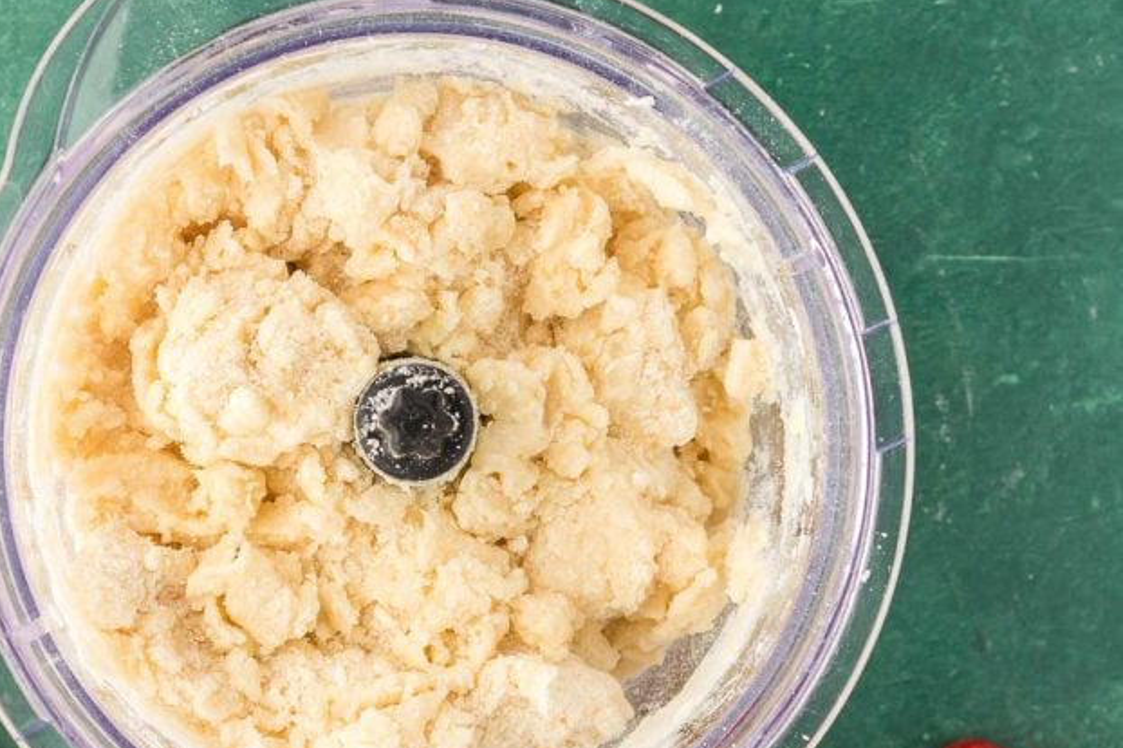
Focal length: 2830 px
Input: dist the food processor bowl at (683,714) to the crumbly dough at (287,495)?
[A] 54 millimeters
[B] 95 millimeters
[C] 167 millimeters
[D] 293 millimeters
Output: B
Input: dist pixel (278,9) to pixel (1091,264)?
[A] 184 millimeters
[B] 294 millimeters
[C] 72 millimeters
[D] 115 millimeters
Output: A
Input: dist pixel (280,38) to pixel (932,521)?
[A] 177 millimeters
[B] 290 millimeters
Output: A
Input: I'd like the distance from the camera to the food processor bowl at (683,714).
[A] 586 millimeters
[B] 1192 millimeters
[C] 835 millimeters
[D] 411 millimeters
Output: A
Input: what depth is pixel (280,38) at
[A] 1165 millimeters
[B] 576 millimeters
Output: B
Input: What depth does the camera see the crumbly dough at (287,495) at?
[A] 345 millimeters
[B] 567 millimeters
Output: B
